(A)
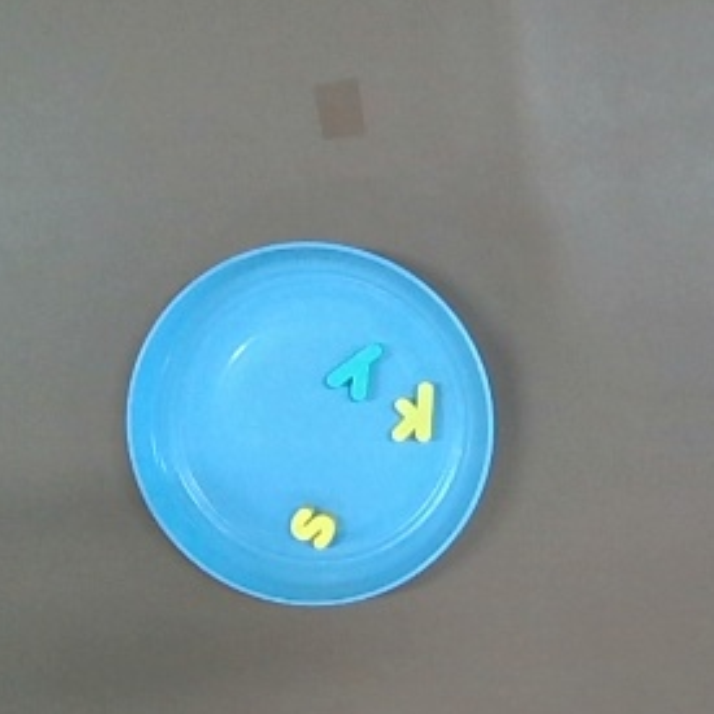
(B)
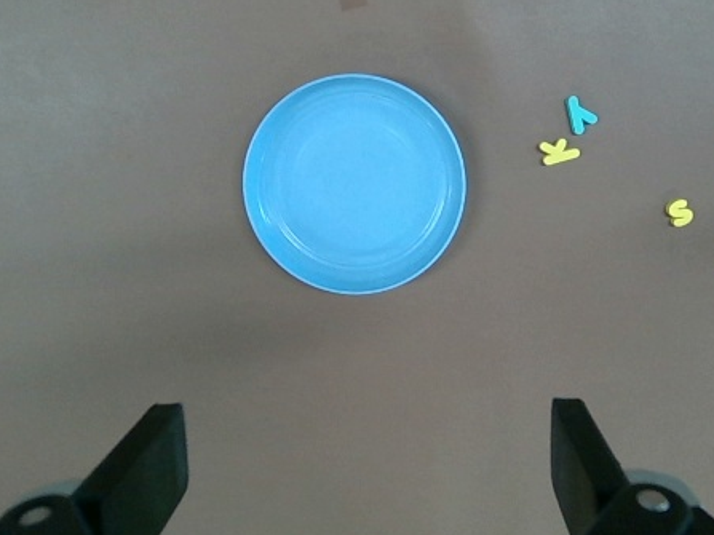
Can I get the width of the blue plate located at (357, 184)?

I'd estimate 200 millimeters.

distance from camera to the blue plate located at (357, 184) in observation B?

It's 570 millimeters away.

